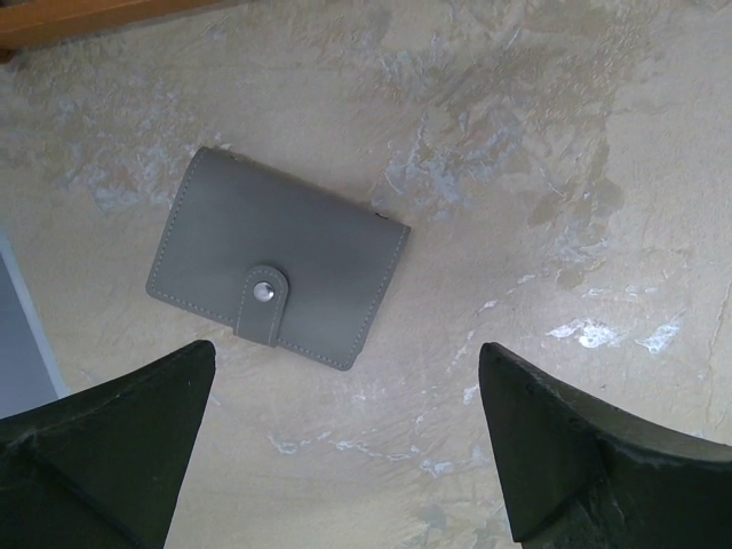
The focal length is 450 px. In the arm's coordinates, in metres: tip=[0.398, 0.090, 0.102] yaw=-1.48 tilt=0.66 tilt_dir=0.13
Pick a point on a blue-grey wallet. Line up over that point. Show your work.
Blue-grey wallet: at (265, 254)
Spot straight below the gripper: (357, 308)
Error right in the image ≈ -0.042 m
Error up in the image ≈ 0.026 m
Image right, in the arm's axes = (cos(yaw), sin(yaw)) = (cos(-1.48), sin(-1.48)) = (0.091, -0.996)
Image up, in the arm's axes = (-sin(yaw), cos(yaw)) = (0.996, 0.091)
Move = error right × image right + error up × image up = -0.042 × (0.091, -0.996) + 0.026 × (0.996, 0.091) = (0.022, 0.044) m
Target = tip + move = (0.398, 0.090) + (0.022, 0.044) = (0.420, 0.134) m
Distance to move = √(0.022² + 0.044²) = 0.049 m
Lined up before the move (within 0.02 m)? 0.049 ≥ 0.02, so no
